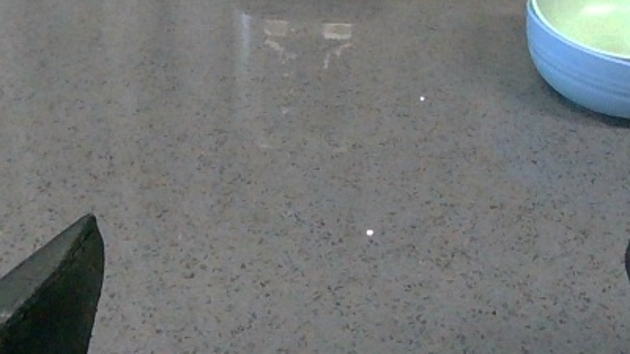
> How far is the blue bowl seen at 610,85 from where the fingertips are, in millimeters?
329 mm
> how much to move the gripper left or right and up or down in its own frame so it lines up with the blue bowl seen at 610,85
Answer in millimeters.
right: 178 mm, down: 108 mm
